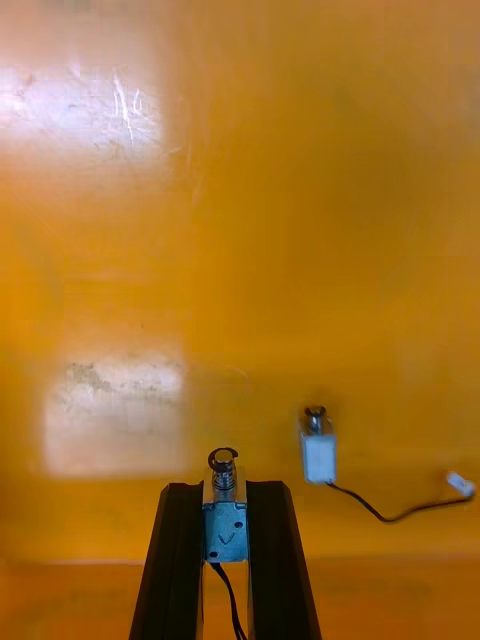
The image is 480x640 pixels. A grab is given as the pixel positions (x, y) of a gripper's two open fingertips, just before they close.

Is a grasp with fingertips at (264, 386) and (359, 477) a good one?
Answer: No

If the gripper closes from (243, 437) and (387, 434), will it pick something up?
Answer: Yes

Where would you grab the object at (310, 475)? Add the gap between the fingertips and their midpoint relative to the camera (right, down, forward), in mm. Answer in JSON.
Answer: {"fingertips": [[267, 444], [362, 435]], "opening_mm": 34, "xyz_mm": [30, 47, 141]}

